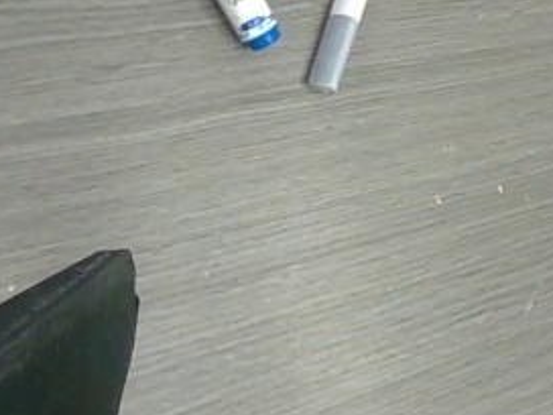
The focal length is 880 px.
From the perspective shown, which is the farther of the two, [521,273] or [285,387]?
[521,273]

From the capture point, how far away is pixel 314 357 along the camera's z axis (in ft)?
1.157

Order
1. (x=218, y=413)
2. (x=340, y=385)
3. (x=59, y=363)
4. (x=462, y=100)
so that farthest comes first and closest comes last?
1. (x=462, y=100)
2. (x=340, y=385)
3. (x=218, y=413)
4. (x=59, y=363)

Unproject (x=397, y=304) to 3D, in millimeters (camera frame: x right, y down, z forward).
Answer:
(52, 40, 369)

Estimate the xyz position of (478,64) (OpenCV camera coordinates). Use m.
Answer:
(0.091, -0.064, 0.384)

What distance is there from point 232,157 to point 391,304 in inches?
3.65

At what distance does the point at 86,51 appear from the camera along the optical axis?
314mm

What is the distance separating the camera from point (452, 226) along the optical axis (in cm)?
38.0

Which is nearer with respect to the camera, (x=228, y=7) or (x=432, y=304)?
(x=228, y=7)

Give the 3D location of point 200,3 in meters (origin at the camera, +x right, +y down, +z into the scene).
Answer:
(-0.028, -0.077, 0.331)

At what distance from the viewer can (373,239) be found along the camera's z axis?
363 mm

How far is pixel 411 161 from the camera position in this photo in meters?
0.371

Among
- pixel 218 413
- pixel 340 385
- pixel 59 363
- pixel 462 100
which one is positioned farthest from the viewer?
pixel 462 100

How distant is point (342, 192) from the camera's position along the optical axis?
0.357 m

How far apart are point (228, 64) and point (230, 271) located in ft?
0.257

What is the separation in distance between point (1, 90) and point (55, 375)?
0.673 ft

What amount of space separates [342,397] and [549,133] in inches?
6.19

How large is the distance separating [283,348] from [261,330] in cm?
1.2

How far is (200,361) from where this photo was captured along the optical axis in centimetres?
33.4

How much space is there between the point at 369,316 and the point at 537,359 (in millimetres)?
95

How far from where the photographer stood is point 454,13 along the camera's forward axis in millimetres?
378

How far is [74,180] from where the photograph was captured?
31.4cm

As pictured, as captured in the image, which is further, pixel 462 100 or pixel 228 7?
pixel 462 100
